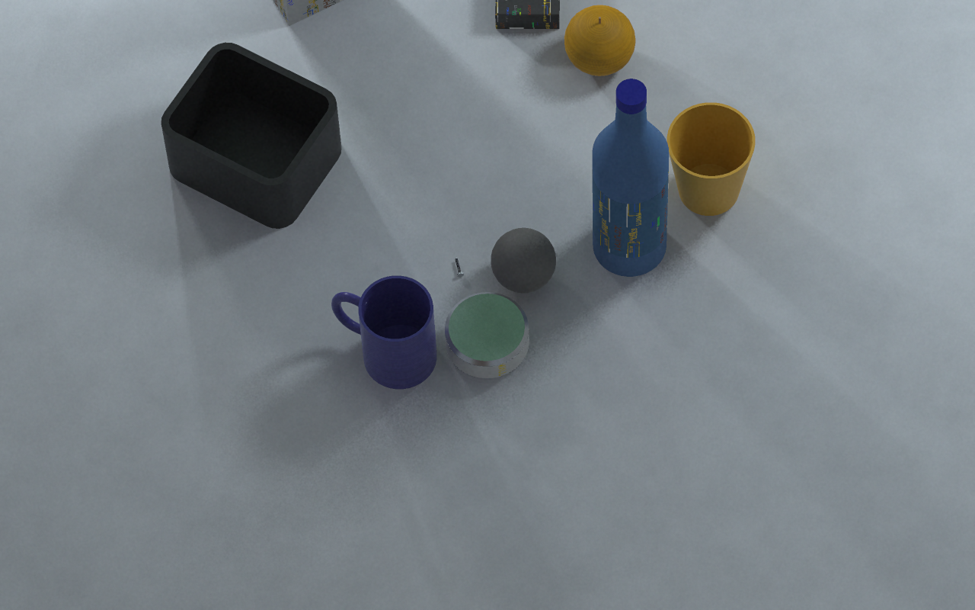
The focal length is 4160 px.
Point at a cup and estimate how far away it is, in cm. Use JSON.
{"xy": [710, 155], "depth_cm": 430.9}
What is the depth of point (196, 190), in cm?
432.4
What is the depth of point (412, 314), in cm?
421.3
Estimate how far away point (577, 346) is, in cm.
422.6
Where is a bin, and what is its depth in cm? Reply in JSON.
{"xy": [251, 135], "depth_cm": 435.0}
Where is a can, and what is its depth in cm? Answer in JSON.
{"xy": [487, 335], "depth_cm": 419.5}
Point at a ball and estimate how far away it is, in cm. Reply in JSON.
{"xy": [523, 260], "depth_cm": 420.3}
